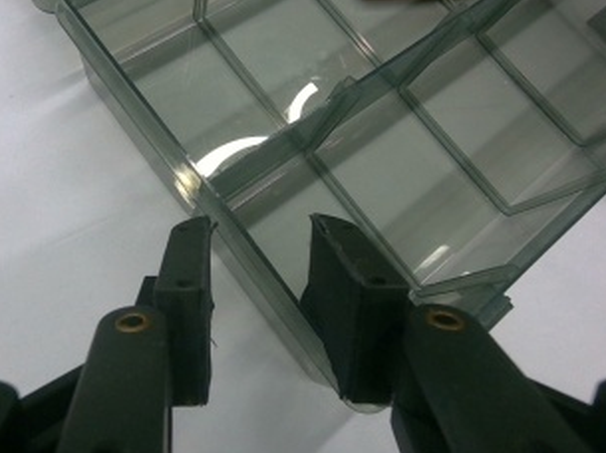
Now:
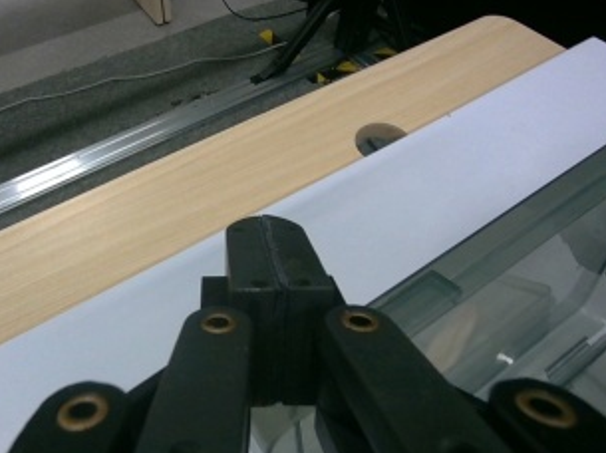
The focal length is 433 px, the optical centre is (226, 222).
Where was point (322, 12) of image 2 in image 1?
out of view
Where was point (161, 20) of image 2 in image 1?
out of view
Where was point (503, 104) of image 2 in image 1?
out of view
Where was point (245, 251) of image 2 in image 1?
on the gripper
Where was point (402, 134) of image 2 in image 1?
out of view
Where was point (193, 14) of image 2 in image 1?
out of view
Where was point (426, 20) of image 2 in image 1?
out of view
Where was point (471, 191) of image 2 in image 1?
out of view
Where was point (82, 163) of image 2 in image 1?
out of view
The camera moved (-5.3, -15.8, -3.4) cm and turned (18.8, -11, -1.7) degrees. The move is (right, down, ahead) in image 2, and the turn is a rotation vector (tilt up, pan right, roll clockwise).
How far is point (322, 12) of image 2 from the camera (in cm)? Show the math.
Same point in image 1: out of view, so can't triangulate
Depth ≈ 121.8 cm
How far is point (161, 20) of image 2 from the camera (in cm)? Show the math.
Same point in image 1: out of view, so can't triangulate
Depth ≈ 157.5 cm
